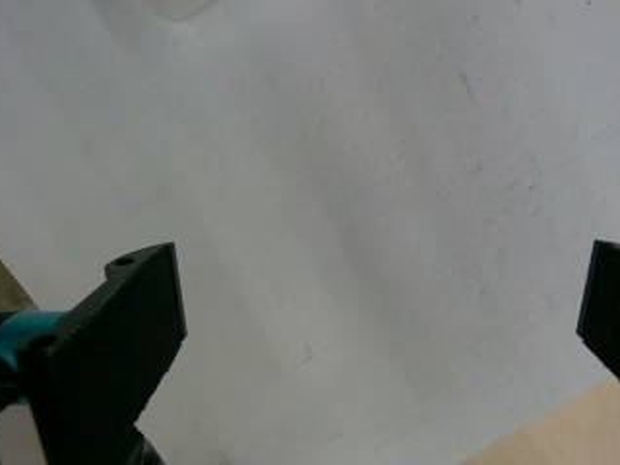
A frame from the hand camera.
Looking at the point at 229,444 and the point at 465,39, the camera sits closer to the point at 465,39.
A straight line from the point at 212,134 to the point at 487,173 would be 13.5 cm long.
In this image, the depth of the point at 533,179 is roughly 20.4 cm.
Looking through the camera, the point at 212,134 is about 20.1 cm away.
